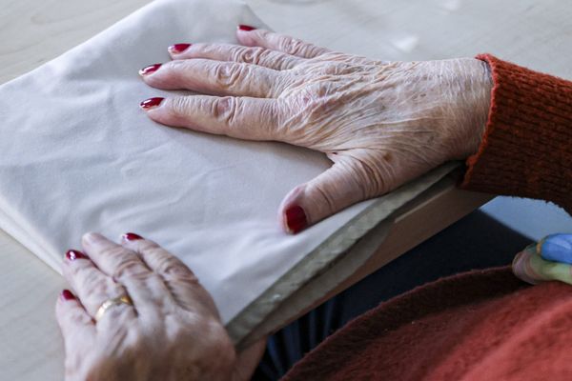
Based on the photo, the length of the gold wedding ring is estimated at 20 mm.
